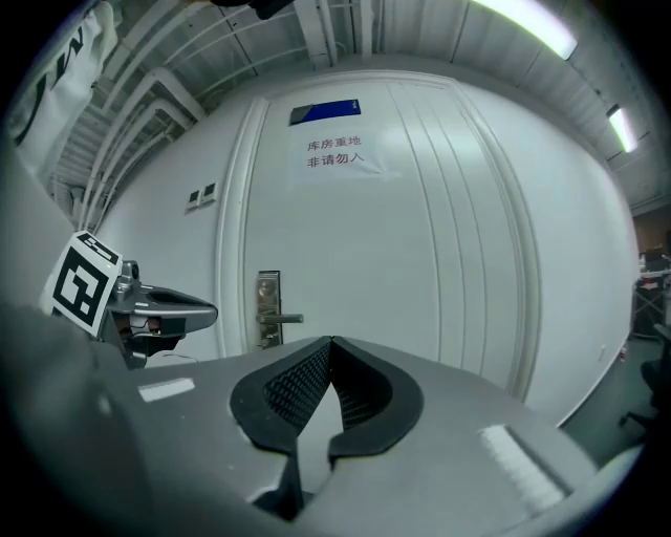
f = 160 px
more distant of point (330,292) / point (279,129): point (279,129)
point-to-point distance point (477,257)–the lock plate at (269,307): 59.3 cm
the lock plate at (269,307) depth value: 41.2 cm
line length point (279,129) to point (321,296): 65.1 cm
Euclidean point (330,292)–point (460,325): 36.1 cm
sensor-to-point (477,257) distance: 35.1 cm
